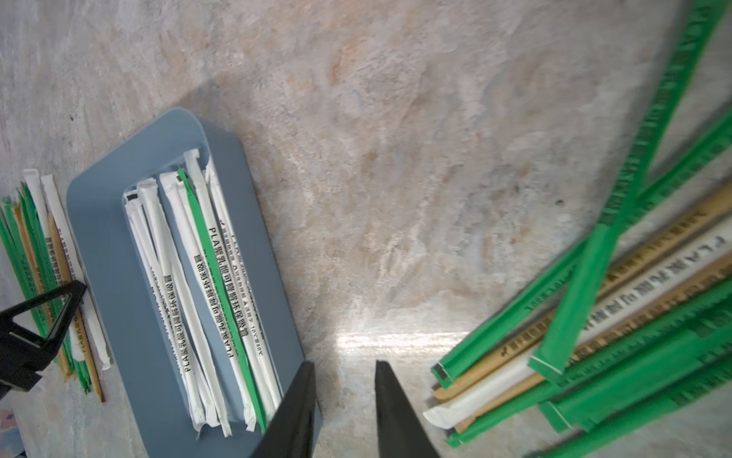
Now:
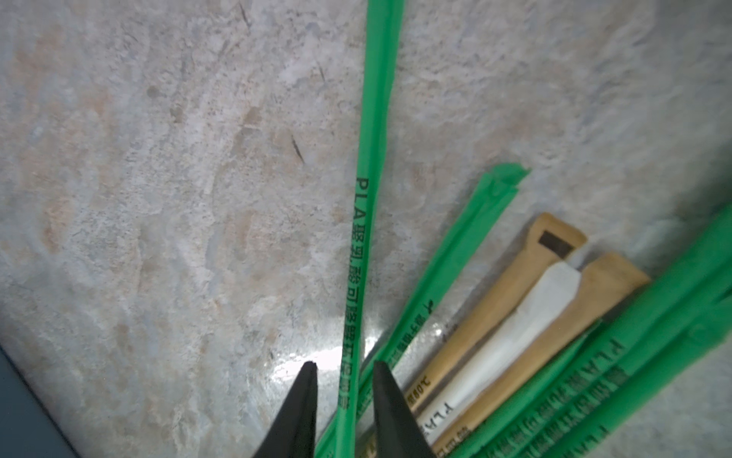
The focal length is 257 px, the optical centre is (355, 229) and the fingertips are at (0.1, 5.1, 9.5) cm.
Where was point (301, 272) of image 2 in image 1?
[581, 109]
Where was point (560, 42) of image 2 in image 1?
out of view
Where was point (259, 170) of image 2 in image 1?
[571, 13]
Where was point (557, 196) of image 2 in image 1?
out of view
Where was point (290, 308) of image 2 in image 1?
[554, 144]
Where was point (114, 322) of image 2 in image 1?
[365, 150]
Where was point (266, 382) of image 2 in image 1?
[500, 214]
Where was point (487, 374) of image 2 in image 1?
out of view
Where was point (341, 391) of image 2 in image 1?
[609, 209]
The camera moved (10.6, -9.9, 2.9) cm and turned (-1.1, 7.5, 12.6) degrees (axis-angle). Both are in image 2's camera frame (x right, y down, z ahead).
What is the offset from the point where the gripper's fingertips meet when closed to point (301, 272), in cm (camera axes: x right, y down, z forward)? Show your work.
Match in image 1: (581, 109)
Lens distortion: small
Without the rotation = (581, 109) rotated by (1.1, -7.5, -12.6) degrees = (501, 75)
Parallax in x = 501 - 301 = 200 px
Pixels from centre = 501 - 355 = 146 px
Depth = (focal length * move right - pixels from centre * move ahead) / parallax = (257 * 10.6 - 146 * 2.9) / 200 = (2724.2 - 423.4) / 200 = 2300.8 / 200 = 11.5 cm
Right of the camera = (x - centre x) * depth / focal length = (301 - 355) * 11.5 / 257 = -2.4 cm
Down from the camera = (y - centre y) * depth / focal length = (272 - 229) * 11.5 / 257 = 1.9 cm
From the fingertips = (right, down, depth) - fingertips = (-2.4, 1.9, 11.5) - (0.1, 5.1, 9.5) = (-2.5, -3.2, 2.0) cm
Between the fingers? no
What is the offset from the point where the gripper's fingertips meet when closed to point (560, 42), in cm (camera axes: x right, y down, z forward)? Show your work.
Match in image 1: out of view, so can't triangulate
Depth by eye ~ 7.9 cm
Right of the camera ~ 6.4 cm
Down from the camera ~ -5.4 cm
From the fingertips = (right, down, depth) - fingertips = (6.4, -5.4, 7.9) - (0.1, 5.1, 9.5) = (6.3, -10.5, -1.6) cm
Between the fingers? no
